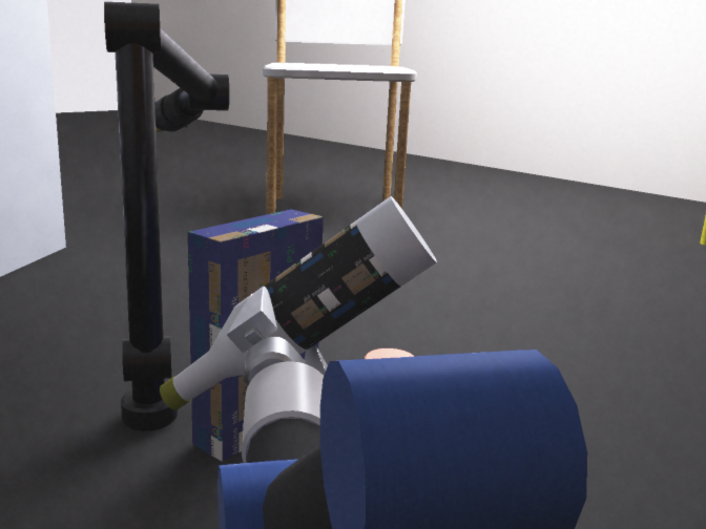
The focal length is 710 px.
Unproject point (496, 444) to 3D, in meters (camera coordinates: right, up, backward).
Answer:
(0.052, -0.066, -0.262)

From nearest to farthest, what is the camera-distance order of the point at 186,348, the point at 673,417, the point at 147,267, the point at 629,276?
the point at 147,267
the point at 673,417
the point at 186,348
the point at 629,276

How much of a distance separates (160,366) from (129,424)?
0.319 feet

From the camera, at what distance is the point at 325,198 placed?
251.1cm

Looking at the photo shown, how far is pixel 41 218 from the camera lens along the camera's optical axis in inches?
66.10

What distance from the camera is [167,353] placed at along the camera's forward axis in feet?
3.162

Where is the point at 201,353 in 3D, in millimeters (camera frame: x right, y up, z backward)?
(-194, -114, -896)

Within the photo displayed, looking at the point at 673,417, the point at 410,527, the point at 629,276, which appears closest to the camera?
the point at 410,527

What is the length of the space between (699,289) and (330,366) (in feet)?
5.387

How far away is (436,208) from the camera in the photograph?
96.08 inches

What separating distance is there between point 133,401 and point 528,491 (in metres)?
0.819

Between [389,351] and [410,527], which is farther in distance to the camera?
[389,351]

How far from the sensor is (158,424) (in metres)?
0.977

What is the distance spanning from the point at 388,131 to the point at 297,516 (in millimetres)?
2157

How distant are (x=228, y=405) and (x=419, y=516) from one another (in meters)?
0.679

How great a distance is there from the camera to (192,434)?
0.946 metres

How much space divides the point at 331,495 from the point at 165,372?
710 millimetres

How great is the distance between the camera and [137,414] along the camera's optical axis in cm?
96.6

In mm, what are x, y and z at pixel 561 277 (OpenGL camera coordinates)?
(507, -32, -1753)

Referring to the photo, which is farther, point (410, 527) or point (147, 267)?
point (147, 267)

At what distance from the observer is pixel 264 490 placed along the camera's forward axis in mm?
405

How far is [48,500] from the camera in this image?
0.820 meters
